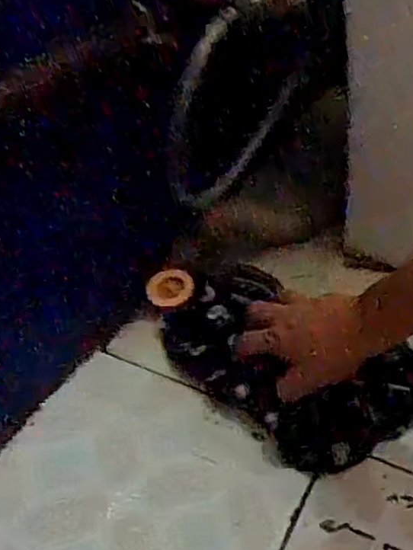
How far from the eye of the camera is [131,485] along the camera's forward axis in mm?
450

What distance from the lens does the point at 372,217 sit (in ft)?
2.028

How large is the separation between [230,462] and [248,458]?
15 mm

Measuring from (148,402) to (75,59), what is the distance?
0.287 metres

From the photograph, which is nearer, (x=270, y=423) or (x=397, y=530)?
(x=397, y=530)

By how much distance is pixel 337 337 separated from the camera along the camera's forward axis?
458 mm

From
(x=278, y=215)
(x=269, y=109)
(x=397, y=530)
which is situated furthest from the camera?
(x=278, y=215)

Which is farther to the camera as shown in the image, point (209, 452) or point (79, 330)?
point (79, 330)

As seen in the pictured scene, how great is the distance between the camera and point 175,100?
1.686 feet

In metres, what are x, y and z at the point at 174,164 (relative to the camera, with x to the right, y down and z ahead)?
(-0.030, -0.103, 0.563)

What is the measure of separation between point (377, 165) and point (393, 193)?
0.037 m

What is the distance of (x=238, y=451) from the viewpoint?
18.35 inches

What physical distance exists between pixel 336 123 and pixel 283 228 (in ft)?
0.390

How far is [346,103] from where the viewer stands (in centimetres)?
55.0

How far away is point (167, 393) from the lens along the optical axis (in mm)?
519

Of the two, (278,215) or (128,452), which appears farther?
(278,215)

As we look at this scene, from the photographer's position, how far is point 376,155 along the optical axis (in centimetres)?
58.7

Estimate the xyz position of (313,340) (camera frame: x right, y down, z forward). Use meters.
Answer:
(0.085, 0.052, 0.459)

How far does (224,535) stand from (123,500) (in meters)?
0.084

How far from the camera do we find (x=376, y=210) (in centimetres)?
61.5

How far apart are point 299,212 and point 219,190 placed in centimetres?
8.9

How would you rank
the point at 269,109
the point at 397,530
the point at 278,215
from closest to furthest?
the point at 397,530
the point at 269,109
the point at 278,215

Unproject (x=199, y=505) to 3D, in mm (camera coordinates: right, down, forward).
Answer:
(-6, 177, 432)
